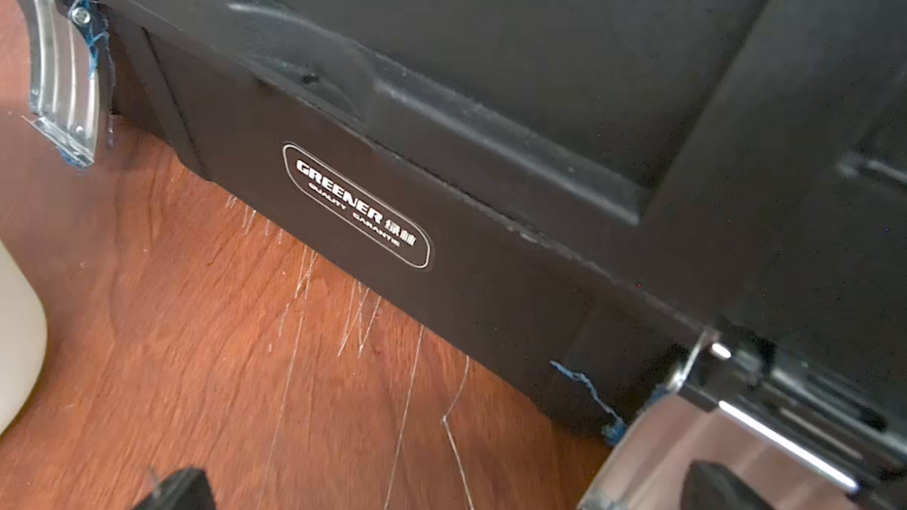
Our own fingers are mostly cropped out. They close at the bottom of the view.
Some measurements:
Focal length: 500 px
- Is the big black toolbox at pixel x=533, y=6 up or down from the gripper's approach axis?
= up
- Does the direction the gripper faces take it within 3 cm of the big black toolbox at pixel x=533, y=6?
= nope
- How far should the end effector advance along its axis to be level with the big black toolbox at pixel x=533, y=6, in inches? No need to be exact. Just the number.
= 1
